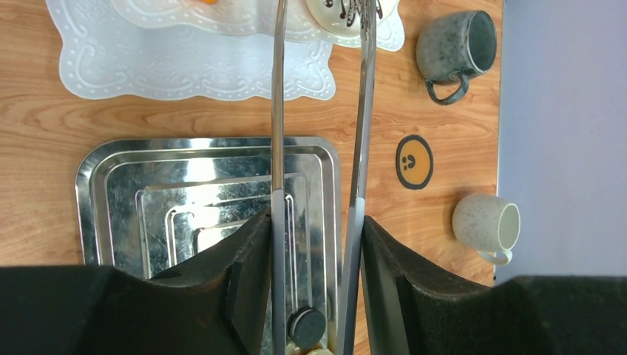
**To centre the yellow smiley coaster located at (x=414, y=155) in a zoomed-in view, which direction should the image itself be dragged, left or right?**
left

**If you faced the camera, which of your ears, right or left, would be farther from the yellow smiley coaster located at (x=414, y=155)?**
right

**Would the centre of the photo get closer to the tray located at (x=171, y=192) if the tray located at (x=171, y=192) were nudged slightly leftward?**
no

